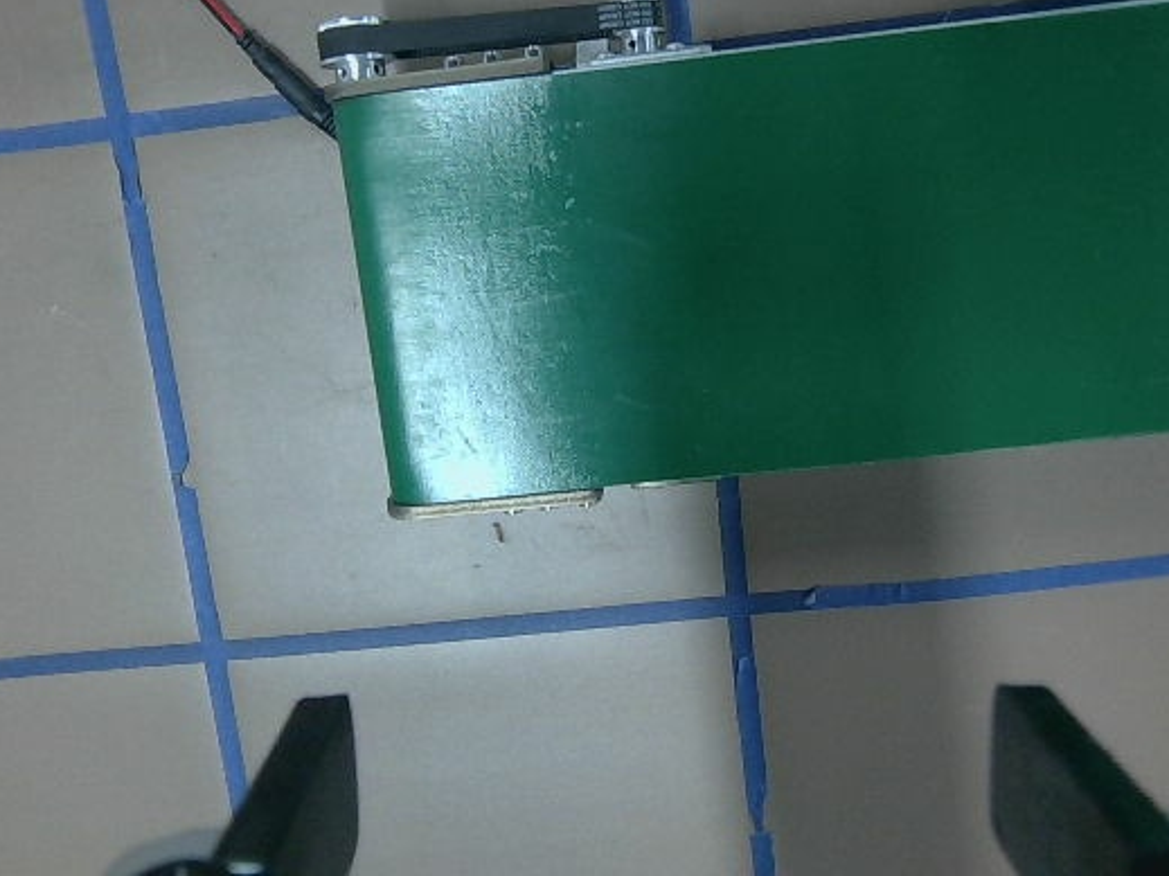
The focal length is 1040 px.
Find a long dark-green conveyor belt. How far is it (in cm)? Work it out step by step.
Pixel: (994, 233)
Edges: (815, 43), (862, 459)
Span in pixels = √((862 − 815)² + (459 − 43)²) = 419 px
Actual span ≈ 14.6 cm
Depth = focal length × actual span / span in pixels = 1040 × 14.6 / 419 = 36.2 cm
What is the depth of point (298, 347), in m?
0.453
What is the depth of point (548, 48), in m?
0.385
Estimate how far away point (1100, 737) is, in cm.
46.5
